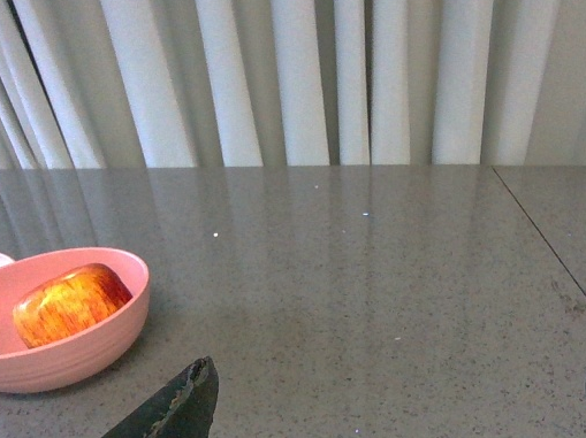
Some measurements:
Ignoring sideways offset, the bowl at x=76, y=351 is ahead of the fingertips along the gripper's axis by 0.127 metres.
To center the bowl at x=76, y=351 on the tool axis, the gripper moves 0.169 metres to the left and 0.107 metres down.
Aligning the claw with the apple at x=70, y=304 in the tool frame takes 0.190 metres to the left and 0.100 metres down.
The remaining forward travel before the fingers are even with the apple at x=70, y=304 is 0.166 metres.
